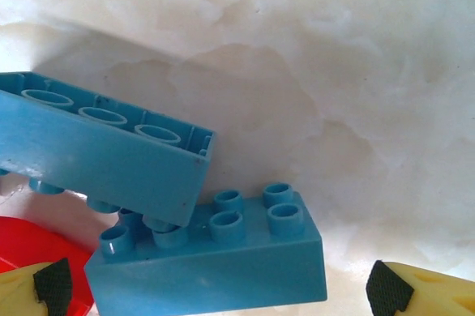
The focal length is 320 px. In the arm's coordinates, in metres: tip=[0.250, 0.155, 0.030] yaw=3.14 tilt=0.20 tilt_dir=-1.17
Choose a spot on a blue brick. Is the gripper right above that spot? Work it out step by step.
Blue brick: pixel (216, 264)
Spot straight below the gripper: (217, 278)
Offset right in the image ≈ 0.000 m
Offset up in the image ≈ 0.011 m
Image right, in the arm's axes = (cos(yaw), sin(yaw)) = (cos(3.14), sin(3.14)) = (-1.000, 0.002)
Image up, in the arm's axes = (-sin(yaw), cos(yaw)) = (-0.002, -1.000)
Move = offset right × image right + offset up × image up = 0.000 × (-1.000, 0.002) + 0.011 × (-0.002, -1.000) = (0.000, -0.011) m
New position = tip + move = (0.250, 0.155) + (0.000, -0.011) = (0.250, 0.144) m
Distance to move = √(0.000² + (-0.011)²) = 0.011 m
Lined up (within 0.02 m)? 0.011 < 0.02, so yes
